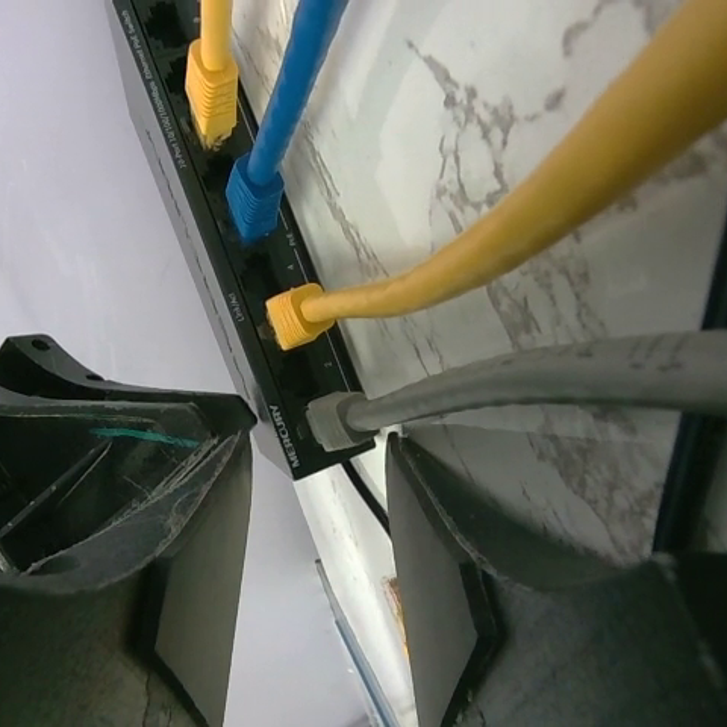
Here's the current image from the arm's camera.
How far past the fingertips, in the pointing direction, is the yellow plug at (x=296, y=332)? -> about 1.3 cm
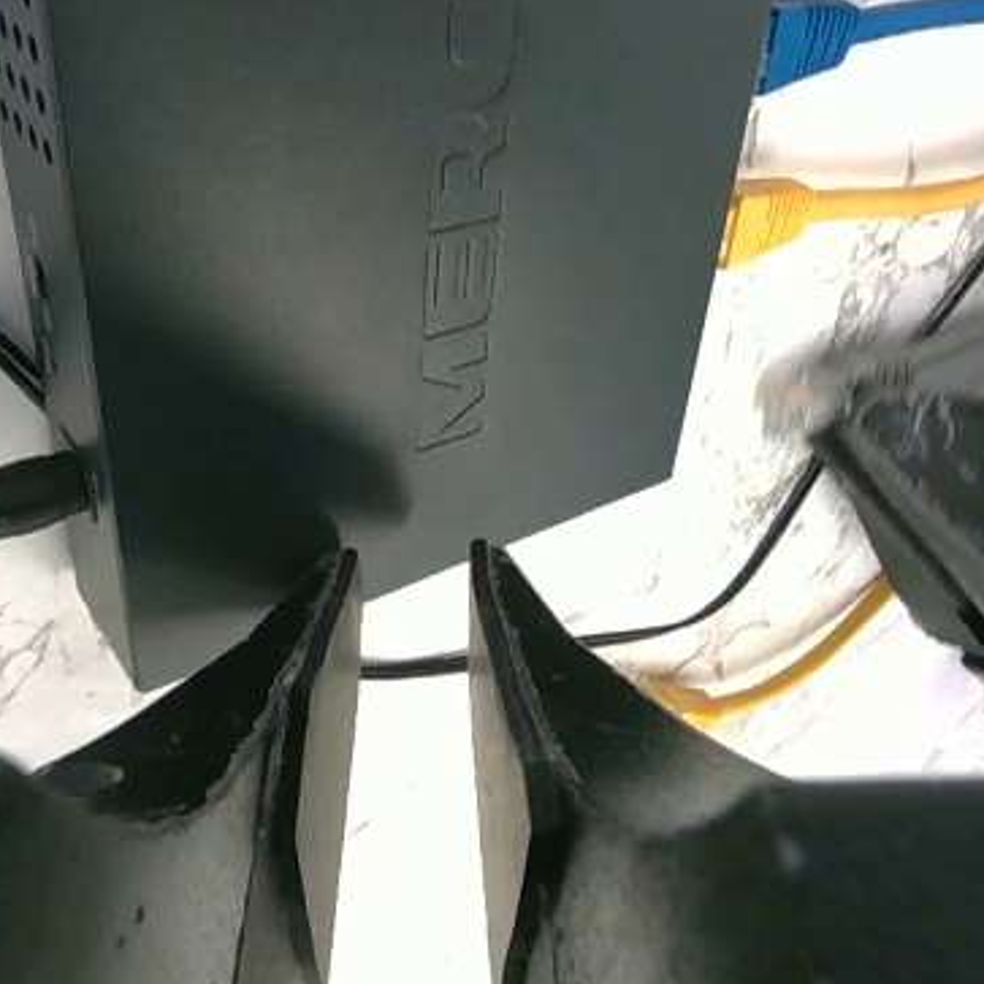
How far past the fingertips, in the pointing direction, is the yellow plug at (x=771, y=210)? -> about 6.4 cm
